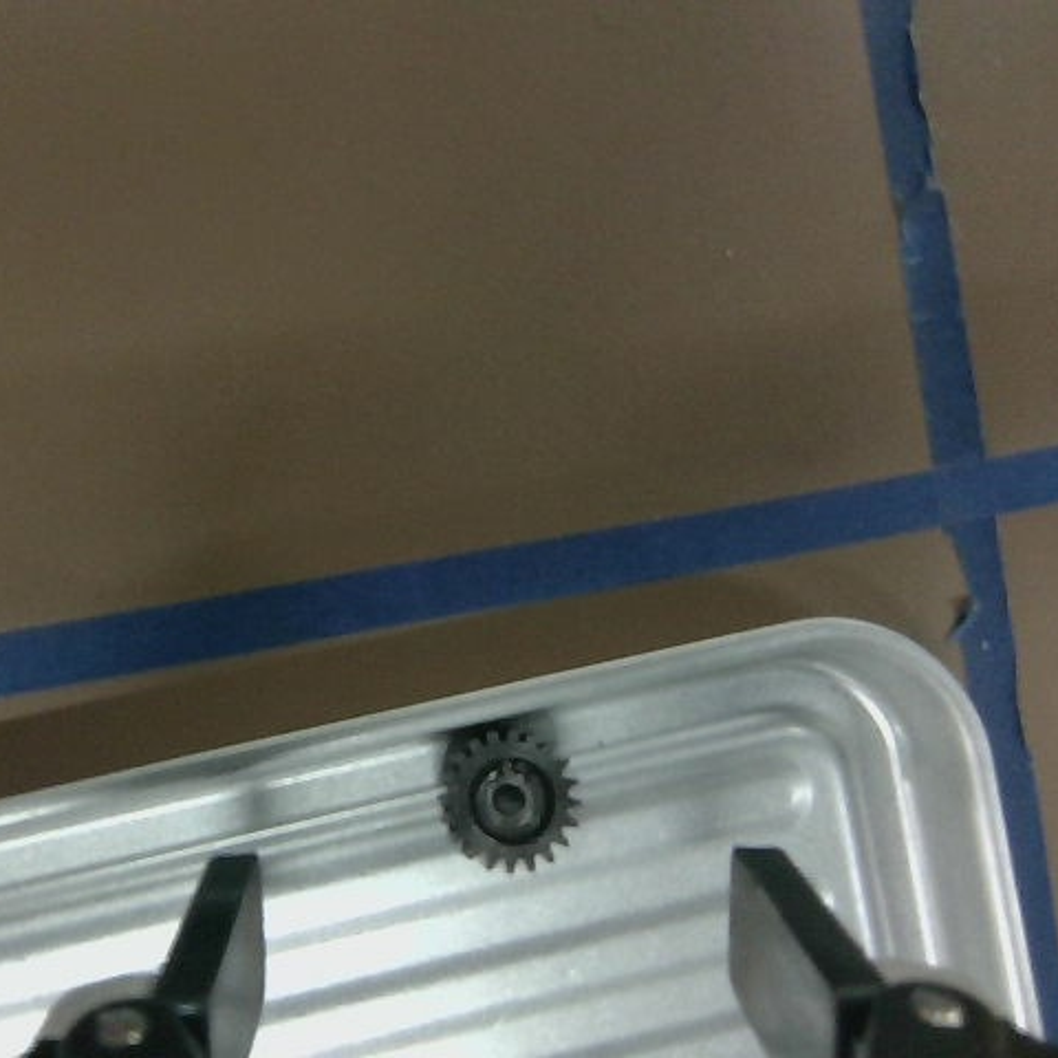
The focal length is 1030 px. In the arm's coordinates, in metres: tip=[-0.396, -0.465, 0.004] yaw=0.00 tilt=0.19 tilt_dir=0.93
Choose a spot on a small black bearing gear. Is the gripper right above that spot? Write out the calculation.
Small black bearing gear: pixel (508, 799)
Where the gripper would land: (484, 885)
Gap right in the image ~ 0.002 m
Gap up in the image ~ 0.016 m
Image right, in the arm's axes = (cos(yaw), sin(yaw)) = (cos(0.00), sin(0.00)) = (1.000, 0.000)
Image up, in the arm's axes = (-sin(yaw), cos(yaw)) = (0.000, 1.000)
Move = gap right * image right + gap up * image up = 0.002 * (1.000, 0.000) + 0.016 * (0.000, 1.000) = (0.002, 0.016) m
New position = tip + move = (-0.396, -0.465) + (0.002, 0.016) = (-0.394, -0.449) m
Length of the move = sqrt(0.002**2 + 0.016**2) = 0.016 m
Lined up (within 0.02 m)? 0.016 < 0.02, so yes
